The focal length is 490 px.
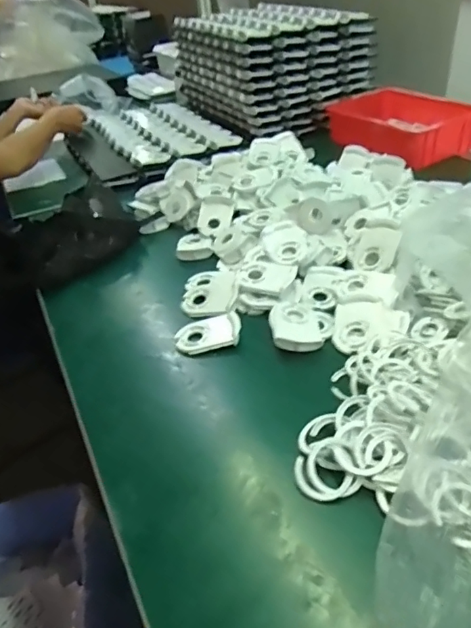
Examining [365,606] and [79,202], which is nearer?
[365,606]

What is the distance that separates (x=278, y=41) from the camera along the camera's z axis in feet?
3.757

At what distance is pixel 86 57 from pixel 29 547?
2.189 meters

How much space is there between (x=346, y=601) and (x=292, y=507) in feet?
0.281

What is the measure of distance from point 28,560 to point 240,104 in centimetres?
122.8

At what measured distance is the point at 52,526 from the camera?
1241 mm

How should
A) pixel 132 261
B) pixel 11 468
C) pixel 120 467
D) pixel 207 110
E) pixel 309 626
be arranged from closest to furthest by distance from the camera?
pixel 309 626, pixel 120 467, pixel 132 261, pixel 207 110, pixel 11 468

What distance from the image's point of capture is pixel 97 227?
2.895 feet

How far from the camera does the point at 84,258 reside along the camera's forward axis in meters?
0.808

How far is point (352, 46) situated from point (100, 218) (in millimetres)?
817

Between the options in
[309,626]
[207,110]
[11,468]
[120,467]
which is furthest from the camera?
[11,468]

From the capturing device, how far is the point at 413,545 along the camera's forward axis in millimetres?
373

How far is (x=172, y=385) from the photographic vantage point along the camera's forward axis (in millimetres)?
581

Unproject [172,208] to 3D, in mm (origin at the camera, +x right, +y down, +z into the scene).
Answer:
(-118, -199, 927)

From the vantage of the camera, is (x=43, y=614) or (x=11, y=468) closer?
(x=43, y=614)

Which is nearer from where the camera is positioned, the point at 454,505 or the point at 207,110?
the point at 454,505

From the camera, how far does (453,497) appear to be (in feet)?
1.373

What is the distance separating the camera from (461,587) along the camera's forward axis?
0.369 metres

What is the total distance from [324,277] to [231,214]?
0.799 ft

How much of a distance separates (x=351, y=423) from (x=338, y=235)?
39.7 cm

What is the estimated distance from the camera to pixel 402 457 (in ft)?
1.460

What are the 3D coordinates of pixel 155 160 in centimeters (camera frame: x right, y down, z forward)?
(-18.7, -36.1, 116.2)

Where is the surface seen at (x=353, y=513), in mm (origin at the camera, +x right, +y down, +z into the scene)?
(103, 174, 429)
